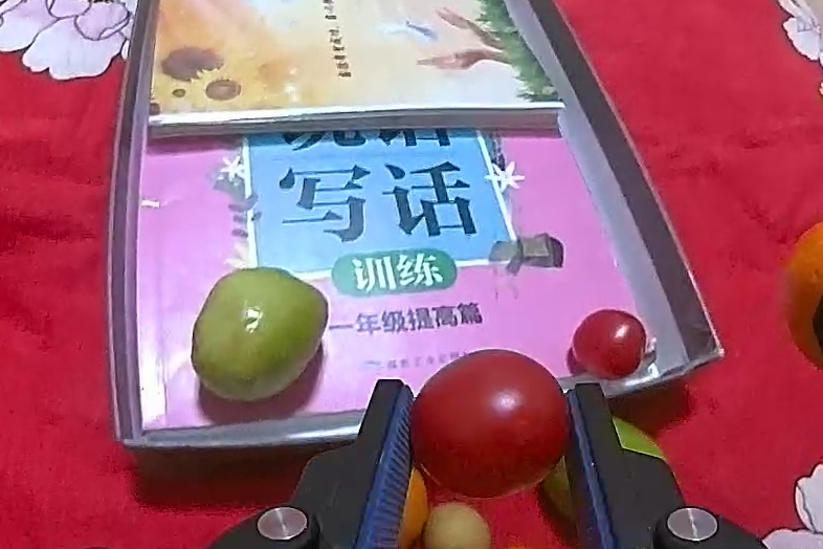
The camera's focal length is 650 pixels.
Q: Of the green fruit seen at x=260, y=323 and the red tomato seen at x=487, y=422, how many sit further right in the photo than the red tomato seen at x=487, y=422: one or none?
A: None
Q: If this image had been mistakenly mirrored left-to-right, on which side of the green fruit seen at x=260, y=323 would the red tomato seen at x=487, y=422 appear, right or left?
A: Left
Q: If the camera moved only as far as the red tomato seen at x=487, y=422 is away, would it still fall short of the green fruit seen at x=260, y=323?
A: Yes
